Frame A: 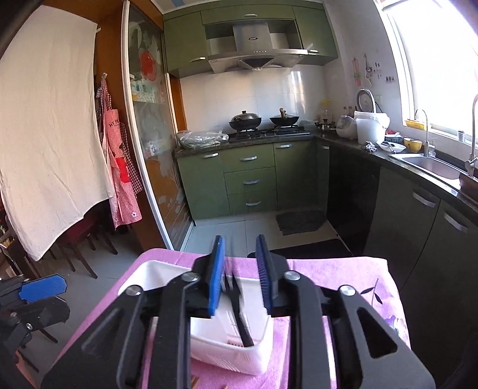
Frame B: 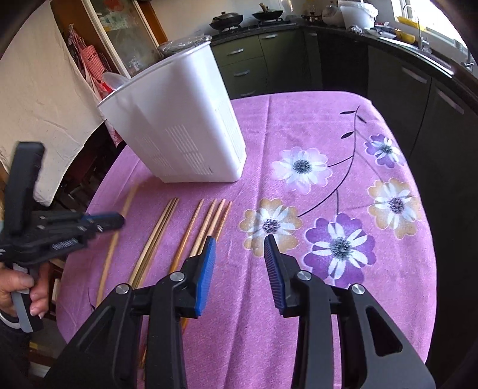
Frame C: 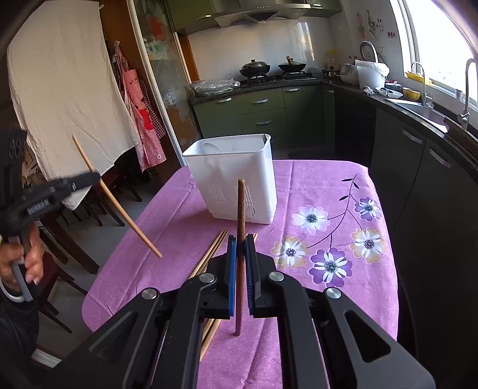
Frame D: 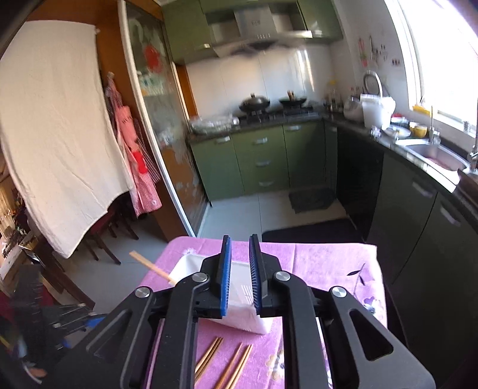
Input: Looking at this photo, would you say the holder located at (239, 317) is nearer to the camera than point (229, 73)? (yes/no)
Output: yes
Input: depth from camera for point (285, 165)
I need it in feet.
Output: 5.7
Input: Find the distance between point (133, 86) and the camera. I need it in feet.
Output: 2.8
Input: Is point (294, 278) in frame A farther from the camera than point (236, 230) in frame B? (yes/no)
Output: no
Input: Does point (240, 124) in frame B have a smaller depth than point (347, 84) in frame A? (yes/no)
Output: yes
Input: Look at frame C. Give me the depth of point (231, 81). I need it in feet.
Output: 5.3
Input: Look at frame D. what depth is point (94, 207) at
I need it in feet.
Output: 2.8
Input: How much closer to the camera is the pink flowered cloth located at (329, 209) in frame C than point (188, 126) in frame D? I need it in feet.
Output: 4.7
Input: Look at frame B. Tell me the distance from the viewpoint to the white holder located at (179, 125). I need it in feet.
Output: 0.5
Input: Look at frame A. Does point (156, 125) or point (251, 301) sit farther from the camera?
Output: point (156, 125)
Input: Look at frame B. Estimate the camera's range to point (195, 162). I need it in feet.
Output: 0.7
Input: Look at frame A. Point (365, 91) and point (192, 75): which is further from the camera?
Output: point (192, 75)
